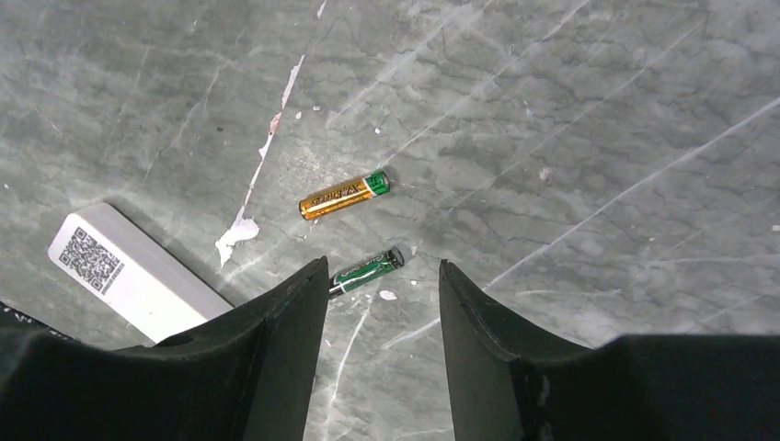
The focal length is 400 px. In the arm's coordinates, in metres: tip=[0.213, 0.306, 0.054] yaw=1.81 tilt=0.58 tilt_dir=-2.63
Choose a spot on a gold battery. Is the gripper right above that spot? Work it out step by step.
Gold battery: pixel (361, 188)
Going straight down, the gripper lands at: (401, 230)
Offset right in the picture ≈ -0.015 m
Offset up in the picture ≈ 0.021 m
Picture right, in the arm's axes = (cos(yaw), sin(yaw)) = (cos(1.81), sin(1.81)) = (-0.237, 0.972)
Picture up, in the arm's axes = (-sin(yaw), cos(yaw)) = (-0.972, -0.237)
Move = offset right × picture right + offset up × picture up = -0.015 × (-0.237, 0.972) + 0.021 × (-0.972, -0.237) = (-0.017, -0.020) m
Goal = tip + move = (0.213, 0.306) + (-0.017, -0.020) = (0.196, 0.286) m
Distance to move = √((-0.017)² + (-0.020)²) = 0.026 m
Lined up (within 0.02 m)? 0.026 ≥ 0.02, so no
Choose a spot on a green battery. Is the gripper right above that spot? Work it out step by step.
Green battery: pixel (385, 262)
Going straight down, the gripper lands at: (401, 230)
Offset right in the picture ≈ -0.005 m
Offset up in the picture ≈ -0.014 m
Picture right, in the arm's axes = (cos(yaw), sin(yaw)) = (cos(1.81), sin(1.81)) = (-0.237, 0.972)
Picture up, in the arm's axes = (-sin(yaw), cos(yaw)) = (-0.972, -0.237)
Move = offset right × picture right + offset up × picture up = -0.005 × (-0.237, 0.972) + (-0.014) × (-0.972, -0.237) = (0.015, -0.002) m
Goal = tip + move = (0.213, 0.306) + (0.015, -0.002) = (0.228, 0.304) m
Distance to move = √(0.015² + (-0.002)²) = 0.015 m
Lined up (within 0.02 m)? 0.015 < 0.02, so yes
